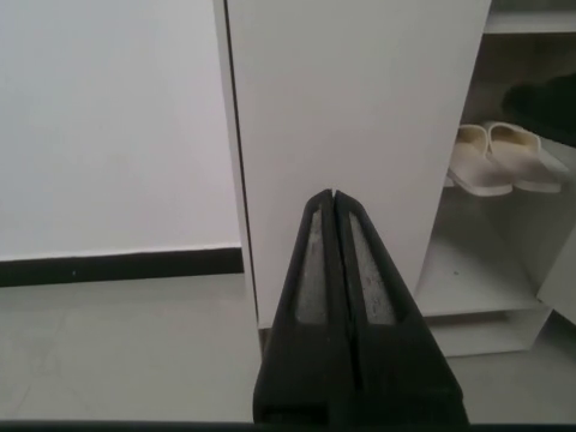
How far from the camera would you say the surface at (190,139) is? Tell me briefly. Depth: 689 millimetres.
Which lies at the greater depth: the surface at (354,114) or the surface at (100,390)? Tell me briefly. I'd go with the surface at (100,390).
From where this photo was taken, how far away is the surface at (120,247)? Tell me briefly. I'd say 806 millimetres.
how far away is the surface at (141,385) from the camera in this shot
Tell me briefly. Somewhere near 678 millimetres.
